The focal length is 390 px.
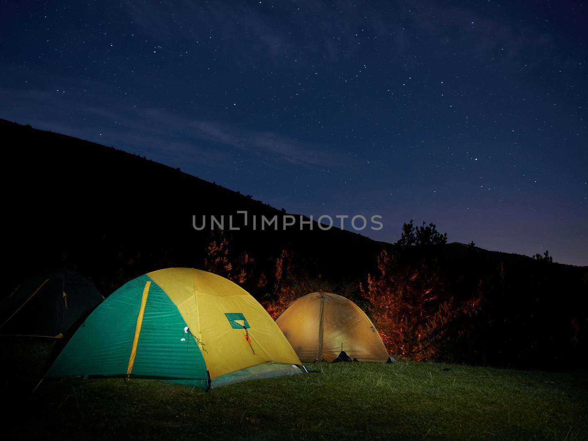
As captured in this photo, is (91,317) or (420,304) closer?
(91,317)

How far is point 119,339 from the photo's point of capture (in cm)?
636

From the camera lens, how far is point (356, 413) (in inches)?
209

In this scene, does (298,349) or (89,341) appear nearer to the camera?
(89,341)

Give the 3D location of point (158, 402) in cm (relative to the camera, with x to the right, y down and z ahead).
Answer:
(-189, 255, 538)

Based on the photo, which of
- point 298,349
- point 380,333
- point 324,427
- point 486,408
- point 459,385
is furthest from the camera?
point 380,333

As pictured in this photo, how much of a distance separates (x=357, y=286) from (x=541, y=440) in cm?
1339

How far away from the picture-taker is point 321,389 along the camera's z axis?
21.6 feet

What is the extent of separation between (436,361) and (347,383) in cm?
650

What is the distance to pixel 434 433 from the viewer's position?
182 inches

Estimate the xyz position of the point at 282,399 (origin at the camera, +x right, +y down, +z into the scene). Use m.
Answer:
(-0.18, 2.71, 5.83)

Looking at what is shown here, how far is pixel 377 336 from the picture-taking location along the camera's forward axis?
34.5 ft

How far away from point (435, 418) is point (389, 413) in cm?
60

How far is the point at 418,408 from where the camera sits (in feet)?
18.5

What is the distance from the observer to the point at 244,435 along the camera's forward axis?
14.3ft

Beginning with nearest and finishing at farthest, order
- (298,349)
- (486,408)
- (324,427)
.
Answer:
1. (324,427)
2. (486,408)
3. (298,349)

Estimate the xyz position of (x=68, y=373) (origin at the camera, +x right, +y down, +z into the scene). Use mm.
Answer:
(-3578, 2445, 6085)

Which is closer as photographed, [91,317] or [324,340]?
[91,317]

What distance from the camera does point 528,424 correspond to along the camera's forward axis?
511 centimetres

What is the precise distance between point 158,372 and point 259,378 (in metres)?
1.70

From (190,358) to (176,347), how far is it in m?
0.30

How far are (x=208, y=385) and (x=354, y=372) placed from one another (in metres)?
3.55

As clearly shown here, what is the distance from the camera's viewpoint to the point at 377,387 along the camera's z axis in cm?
684
